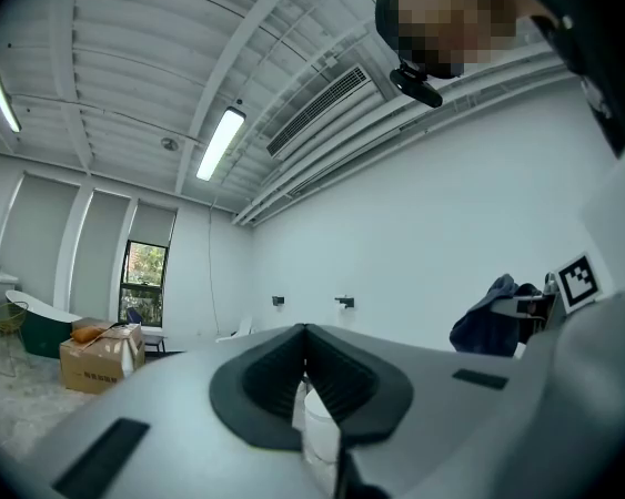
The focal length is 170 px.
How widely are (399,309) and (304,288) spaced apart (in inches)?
44.77

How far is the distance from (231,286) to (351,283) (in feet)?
7.43

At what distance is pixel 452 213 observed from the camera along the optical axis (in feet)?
3.58

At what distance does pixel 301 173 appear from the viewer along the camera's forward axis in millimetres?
1925

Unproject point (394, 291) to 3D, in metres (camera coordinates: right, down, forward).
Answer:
(0.697, 0.355, 1.344)

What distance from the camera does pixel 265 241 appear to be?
2.93 meters

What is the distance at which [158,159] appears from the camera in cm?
164.9

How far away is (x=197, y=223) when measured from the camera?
8.593 ft

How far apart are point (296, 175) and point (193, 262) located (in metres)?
2.23

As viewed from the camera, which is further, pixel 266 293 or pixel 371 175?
pixel 266 293

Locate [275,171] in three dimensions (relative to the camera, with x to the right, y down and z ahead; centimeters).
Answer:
(-50.1, -108.9, 215.5)

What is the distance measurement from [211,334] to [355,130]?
3.49 metres

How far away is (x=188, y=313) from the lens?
88.91 inches

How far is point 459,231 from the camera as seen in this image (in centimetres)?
104.9

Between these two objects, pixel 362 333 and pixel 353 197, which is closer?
pixel 362 333

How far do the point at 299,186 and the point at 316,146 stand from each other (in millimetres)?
717

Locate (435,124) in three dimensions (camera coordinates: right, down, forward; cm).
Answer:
(109.5, -107.2, 107.4)

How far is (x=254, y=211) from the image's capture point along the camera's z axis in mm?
2729

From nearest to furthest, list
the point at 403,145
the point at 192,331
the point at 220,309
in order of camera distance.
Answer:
the point at 403,145 < the point at 192,331 < the point at 220,309

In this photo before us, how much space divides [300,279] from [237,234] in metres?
1.80

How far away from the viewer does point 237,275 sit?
298.3 cm

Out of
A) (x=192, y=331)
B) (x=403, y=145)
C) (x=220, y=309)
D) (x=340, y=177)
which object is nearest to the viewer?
(x=403, y=145)

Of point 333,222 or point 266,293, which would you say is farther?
point 266,293
